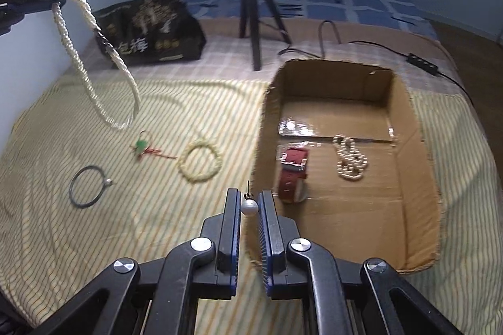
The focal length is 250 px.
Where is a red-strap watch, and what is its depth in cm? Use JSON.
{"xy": [293, 175], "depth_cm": 22.1}
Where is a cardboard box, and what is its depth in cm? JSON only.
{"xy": [385, 215], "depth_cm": 22.7}
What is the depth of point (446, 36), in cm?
110.0
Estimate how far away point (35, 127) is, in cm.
40.8
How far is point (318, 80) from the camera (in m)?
0.338
